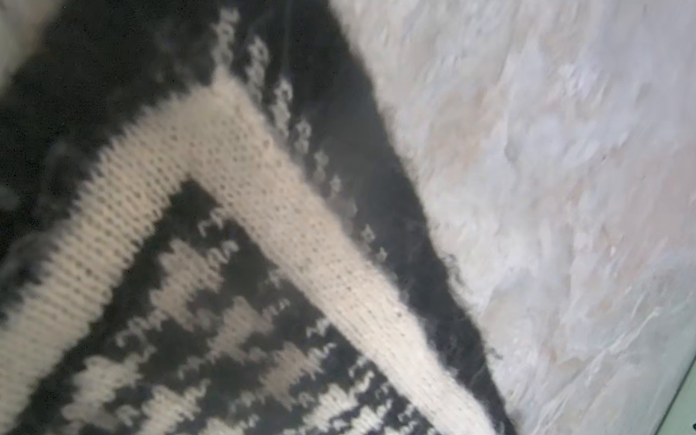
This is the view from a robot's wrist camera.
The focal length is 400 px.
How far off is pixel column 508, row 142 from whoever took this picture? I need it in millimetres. The depth is 167 millimetres.
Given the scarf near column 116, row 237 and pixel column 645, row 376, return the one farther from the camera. I'd go with pixel column 645, row 376.
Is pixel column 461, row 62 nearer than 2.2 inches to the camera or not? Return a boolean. False
